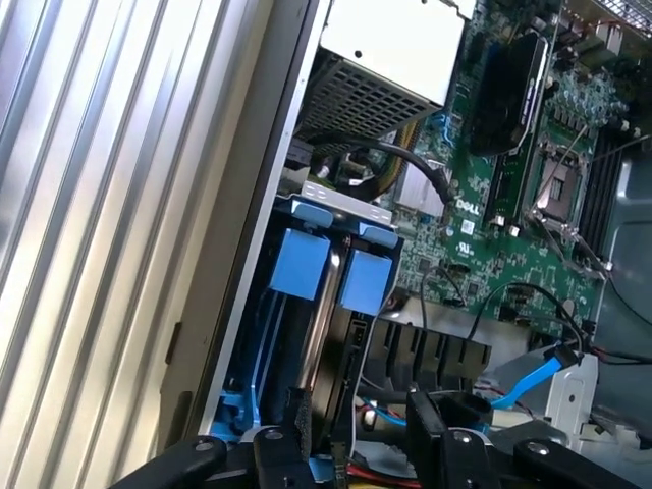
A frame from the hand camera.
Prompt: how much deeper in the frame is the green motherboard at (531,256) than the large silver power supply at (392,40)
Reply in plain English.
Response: The green motherboard at (531,256) sits 22.9 cm further back.

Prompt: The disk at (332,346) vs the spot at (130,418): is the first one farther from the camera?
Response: nope

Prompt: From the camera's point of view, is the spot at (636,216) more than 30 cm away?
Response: yep

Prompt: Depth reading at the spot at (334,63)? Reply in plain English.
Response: The spot at (334,63) sits about 16.7 cm away.

